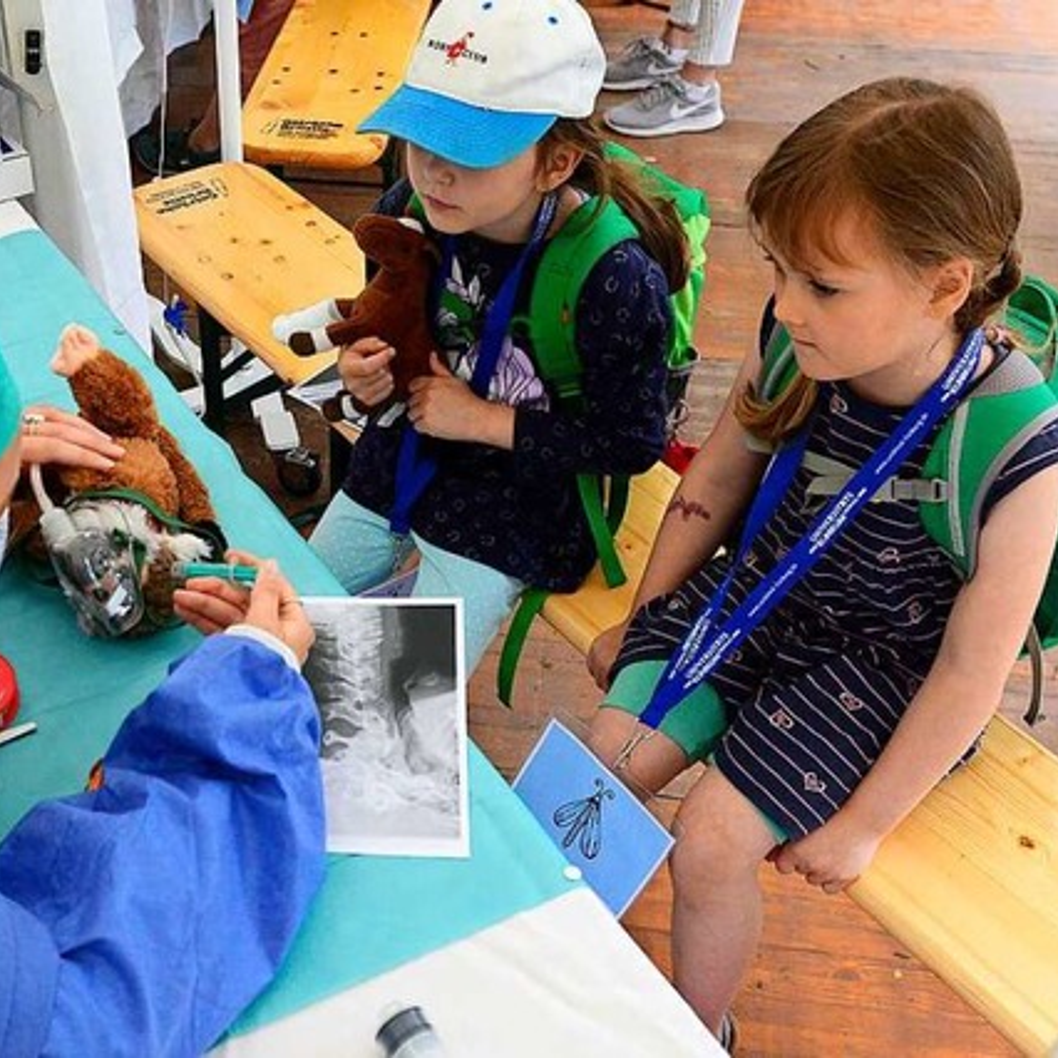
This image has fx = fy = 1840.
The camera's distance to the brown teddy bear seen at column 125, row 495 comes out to 4.3 feet.
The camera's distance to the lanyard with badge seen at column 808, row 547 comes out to 4.5 feet.
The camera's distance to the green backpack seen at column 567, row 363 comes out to 5.0 feet.
